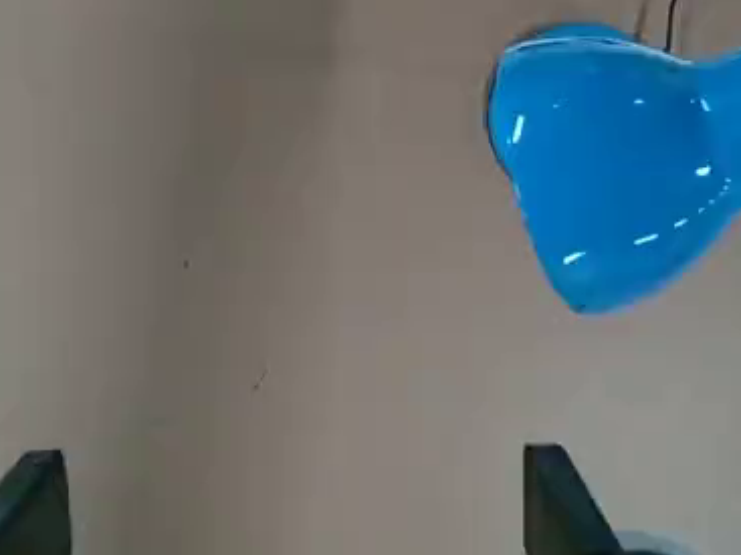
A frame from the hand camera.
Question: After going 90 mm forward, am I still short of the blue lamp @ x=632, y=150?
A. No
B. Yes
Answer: B

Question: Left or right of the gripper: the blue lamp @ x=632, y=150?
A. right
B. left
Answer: A

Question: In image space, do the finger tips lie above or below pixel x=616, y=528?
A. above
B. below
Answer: A

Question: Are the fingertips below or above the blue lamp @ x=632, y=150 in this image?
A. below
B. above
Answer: A

